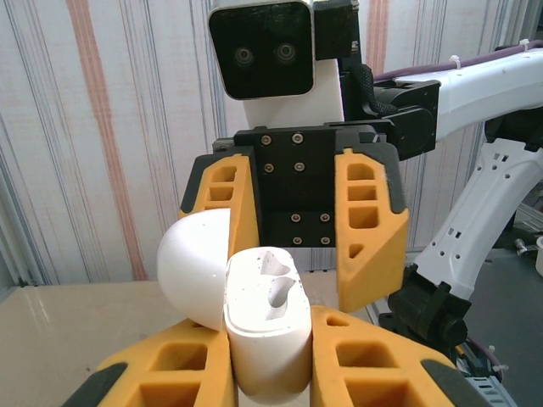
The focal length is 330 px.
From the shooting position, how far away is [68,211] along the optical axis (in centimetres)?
71.5

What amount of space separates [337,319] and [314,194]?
0.338 feet

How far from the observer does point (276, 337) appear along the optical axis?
70mm

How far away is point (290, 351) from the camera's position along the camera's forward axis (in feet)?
0.235

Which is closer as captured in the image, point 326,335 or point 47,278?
point 326,335

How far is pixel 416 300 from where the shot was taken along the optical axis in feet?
1.388

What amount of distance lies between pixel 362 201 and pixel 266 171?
5.9 cm

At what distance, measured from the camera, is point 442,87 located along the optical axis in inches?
11.05

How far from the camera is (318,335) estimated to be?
7.3 cm

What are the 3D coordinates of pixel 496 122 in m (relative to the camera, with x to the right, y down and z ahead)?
(0.267, -0.095, 0.385)

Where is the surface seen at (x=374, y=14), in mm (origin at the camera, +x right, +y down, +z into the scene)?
(190, -339, 592)

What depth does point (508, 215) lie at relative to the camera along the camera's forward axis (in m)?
0.391

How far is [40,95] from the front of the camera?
62.4 centimetres

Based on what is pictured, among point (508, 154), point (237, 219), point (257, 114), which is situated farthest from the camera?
point (508, 154)

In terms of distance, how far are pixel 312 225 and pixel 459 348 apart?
467 millimetres

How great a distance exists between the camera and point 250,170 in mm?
159

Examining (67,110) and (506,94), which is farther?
(67,110)

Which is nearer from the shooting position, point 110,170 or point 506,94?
point 506,94

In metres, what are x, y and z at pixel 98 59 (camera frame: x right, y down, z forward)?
(-0.312, -0.264, 0.606)

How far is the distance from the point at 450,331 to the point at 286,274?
42.8 cm

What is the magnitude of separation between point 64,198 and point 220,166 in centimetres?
68.7

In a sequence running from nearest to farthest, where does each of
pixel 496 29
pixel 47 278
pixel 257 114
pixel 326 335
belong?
pixel 326 335 < pixel 257 114 < pixel 496 29 < pixel 47 278

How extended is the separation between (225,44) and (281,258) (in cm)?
10.1
